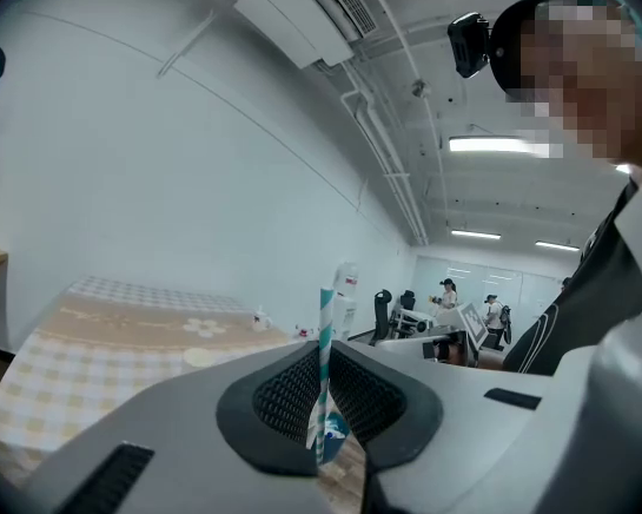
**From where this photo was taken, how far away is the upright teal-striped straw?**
9.8 centimetres

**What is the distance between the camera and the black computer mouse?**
There isn't a black computer mouse in this view.

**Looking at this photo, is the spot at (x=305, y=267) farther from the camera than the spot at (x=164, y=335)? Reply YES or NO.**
YES

